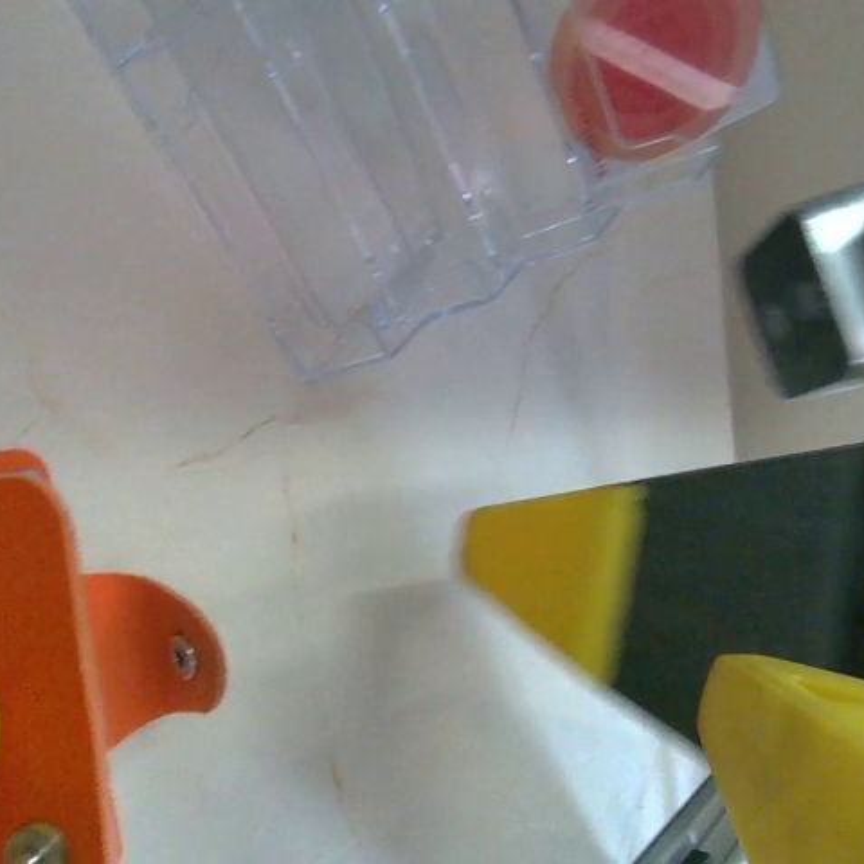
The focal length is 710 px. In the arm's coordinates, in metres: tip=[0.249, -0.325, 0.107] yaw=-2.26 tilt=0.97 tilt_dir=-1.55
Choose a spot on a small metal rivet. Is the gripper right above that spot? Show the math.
Small metal rivet: at (182, 656)
Going straight down, the gripper lands at: (41, 627)
Error right in the image ~ 0.020 m
Error up in the image ~ -0.005 m
Image right, in the arm's axes = (cos(yaw), sin(yaw)) = (cos(-2.26), sin(-2.26)) = (-0.636, -0.772)
Image up, in the arm's axes = (-sin(yaw), cos(yaw)) = (0.772, -0.636)
Move = error right * image right + error up * image up = 0.020 * (-0.636, -0.772) + (-0.005) * (0.772, -0.636) = (-0.017, -0.012) m
Goal = tip + move = (0.249, -0.325) + (-0.017, -0.012) = (0.232, -0.337) m
Length of the move = sqrt((-0.017)**2 + (-0.012)**2) = 0.021 m
Lined up (within 0.02 m)? 0.021 >= 0.02, so no
